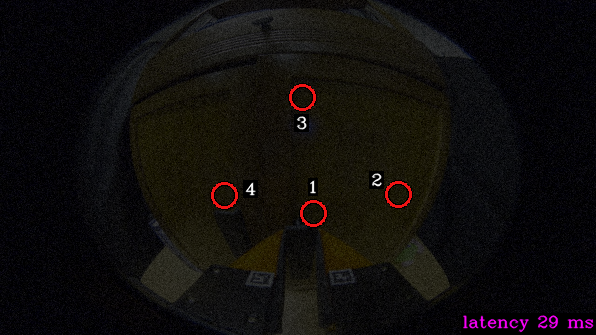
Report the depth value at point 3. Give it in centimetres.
11.9

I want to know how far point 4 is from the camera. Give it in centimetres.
16.4

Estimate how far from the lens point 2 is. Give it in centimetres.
16.4

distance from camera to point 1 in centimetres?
16.8

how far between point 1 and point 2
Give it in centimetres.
11.8

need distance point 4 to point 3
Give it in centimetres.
15.2

